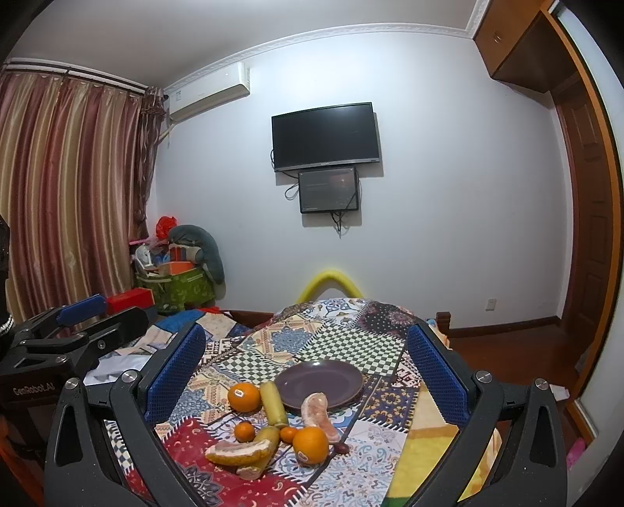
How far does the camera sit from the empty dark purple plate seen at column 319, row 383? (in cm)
~48.2 cm
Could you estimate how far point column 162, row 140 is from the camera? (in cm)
~190.9 cm
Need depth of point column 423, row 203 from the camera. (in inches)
~56.1 in
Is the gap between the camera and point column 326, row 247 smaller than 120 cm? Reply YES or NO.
NO
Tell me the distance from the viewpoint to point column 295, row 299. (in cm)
~180.1 cm
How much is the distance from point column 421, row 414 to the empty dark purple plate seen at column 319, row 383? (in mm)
~232 mm
